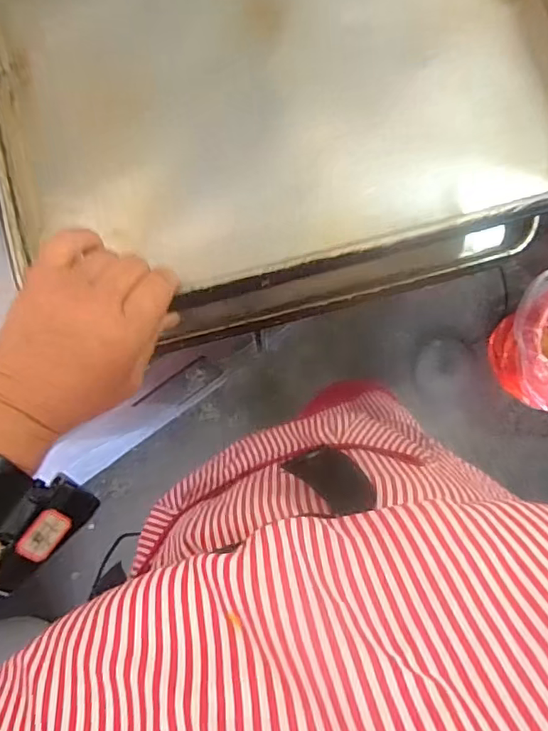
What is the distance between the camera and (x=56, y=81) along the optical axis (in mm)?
404

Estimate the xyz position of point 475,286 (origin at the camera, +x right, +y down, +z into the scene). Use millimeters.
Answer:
(502, -195, 1323)

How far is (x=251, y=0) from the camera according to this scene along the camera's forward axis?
1.410 ft

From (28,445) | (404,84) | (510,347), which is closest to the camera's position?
(28,445)

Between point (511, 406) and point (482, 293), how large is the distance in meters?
0.284

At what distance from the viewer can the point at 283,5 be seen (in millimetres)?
430

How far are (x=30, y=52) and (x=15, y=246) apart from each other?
6.43 inches

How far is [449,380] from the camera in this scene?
1273 mm

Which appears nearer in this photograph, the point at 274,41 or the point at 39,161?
the point at 39,161

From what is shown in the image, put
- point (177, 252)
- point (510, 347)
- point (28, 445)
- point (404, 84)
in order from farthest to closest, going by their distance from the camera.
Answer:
point (510, 347) → point (404, 84) → point (177, 252) → point (28, 445)

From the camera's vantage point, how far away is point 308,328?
131.2cm

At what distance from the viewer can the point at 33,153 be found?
0.387m

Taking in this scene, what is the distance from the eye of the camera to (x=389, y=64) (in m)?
0.420

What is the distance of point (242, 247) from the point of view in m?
0.381

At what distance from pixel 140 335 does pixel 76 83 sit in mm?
225

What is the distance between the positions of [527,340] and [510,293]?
0.278 m

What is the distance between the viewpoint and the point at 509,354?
3.743 feet

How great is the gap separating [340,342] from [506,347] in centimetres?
37.2

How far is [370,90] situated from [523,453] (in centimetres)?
111.3

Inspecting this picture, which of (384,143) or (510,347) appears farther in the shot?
(510,347)

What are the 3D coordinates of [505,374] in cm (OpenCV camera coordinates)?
(51.0, 1.8, 116.6)

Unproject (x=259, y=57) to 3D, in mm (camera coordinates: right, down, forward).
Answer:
(-10, -237, 425)

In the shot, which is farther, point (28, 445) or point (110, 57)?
point (110, 57)
